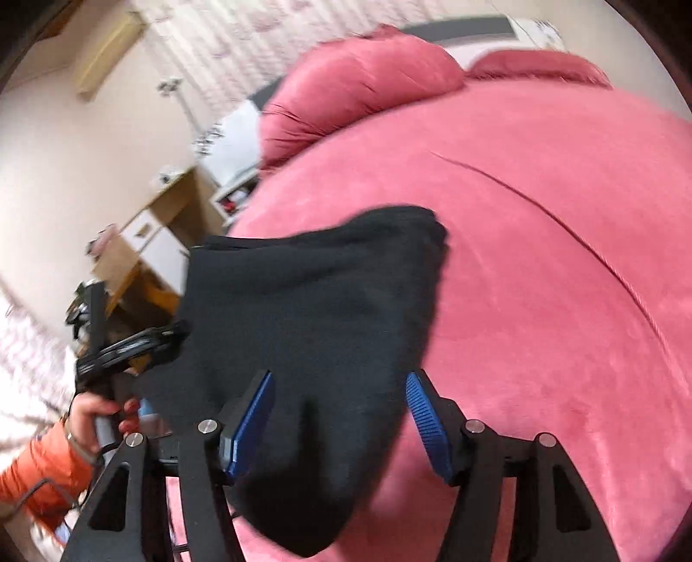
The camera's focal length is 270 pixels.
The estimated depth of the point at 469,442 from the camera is 7 cm.
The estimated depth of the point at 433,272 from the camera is 19 cm.
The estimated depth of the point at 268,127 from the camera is 75 cm.
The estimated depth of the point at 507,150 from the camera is 27 cm.
